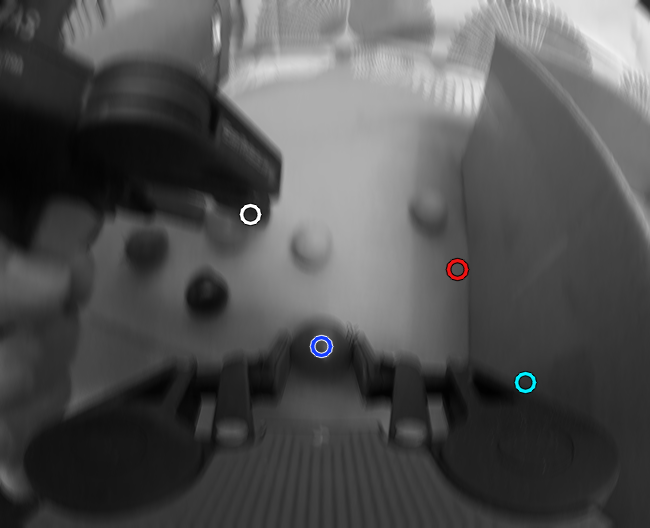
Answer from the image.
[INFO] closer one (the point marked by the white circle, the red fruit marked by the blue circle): red fruit marked by the blue circle
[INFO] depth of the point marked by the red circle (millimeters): 197
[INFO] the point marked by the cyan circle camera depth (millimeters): 100
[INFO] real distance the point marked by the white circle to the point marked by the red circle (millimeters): 141
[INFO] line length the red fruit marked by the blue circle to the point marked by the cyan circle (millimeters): 91
